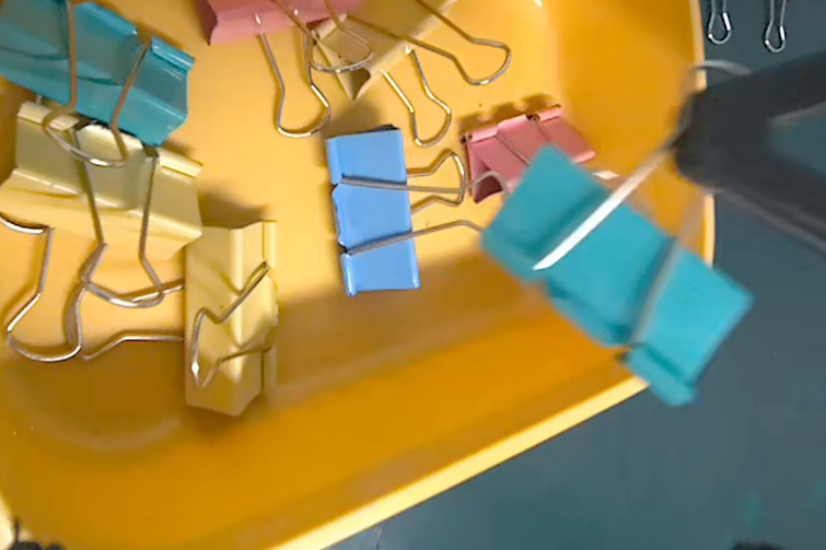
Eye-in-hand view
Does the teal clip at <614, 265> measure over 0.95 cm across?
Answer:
yes
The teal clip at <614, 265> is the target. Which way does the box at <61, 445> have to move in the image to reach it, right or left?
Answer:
right
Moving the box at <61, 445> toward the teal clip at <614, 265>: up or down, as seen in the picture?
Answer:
up
